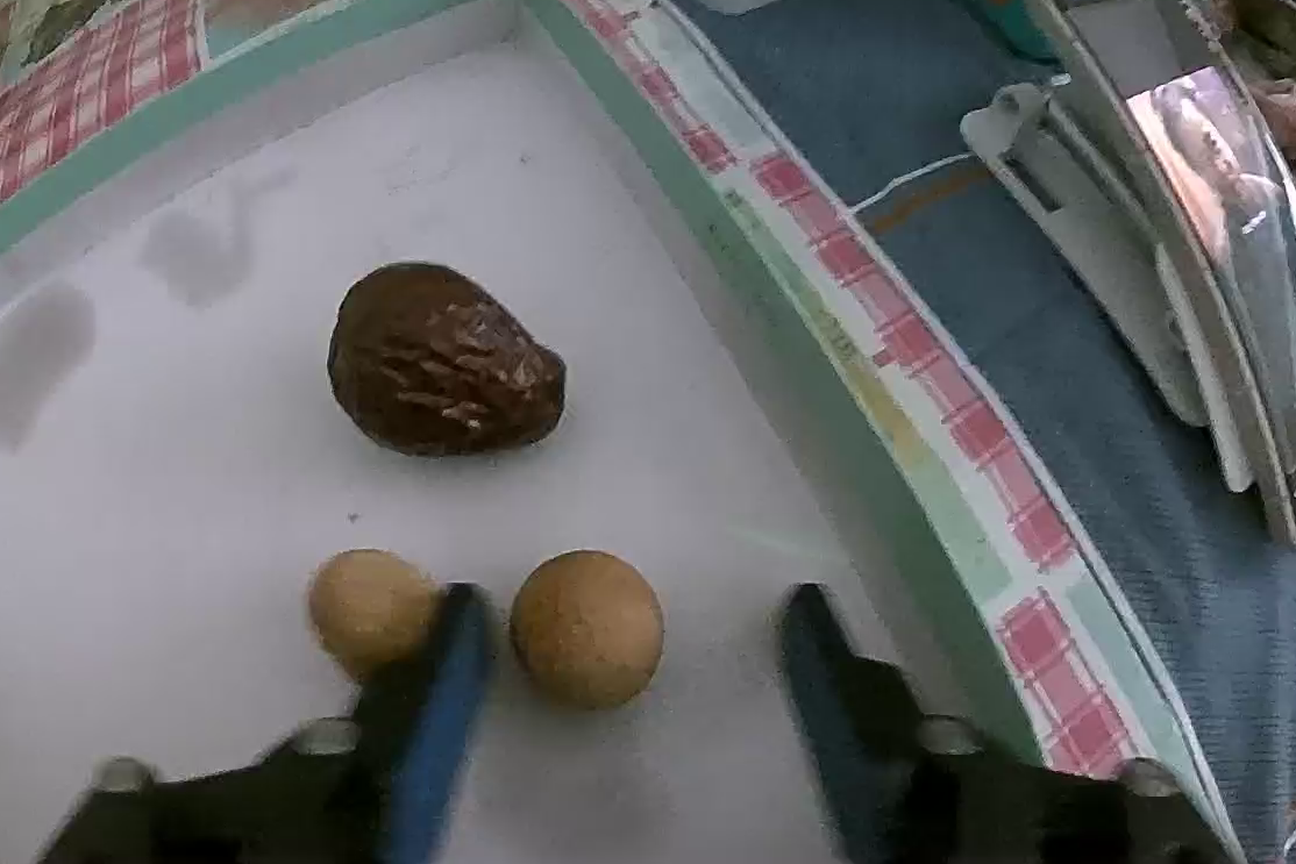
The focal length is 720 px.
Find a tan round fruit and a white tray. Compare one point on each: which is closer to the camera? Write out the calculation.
Tan round fruit: at (584, 614), depth ~ 10.8 cm
White tray: at (112, 551), depth ~ 13.1 cm
Depths: 10.8 < 13.1
Answer: tan round fruit
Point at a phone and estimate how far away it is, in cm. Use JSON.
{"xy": [1113, 36], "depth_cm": 12.7}
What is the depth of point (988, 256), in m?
0.162
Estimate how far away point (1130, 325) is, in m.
0.150
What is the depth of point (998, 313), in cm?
15.5
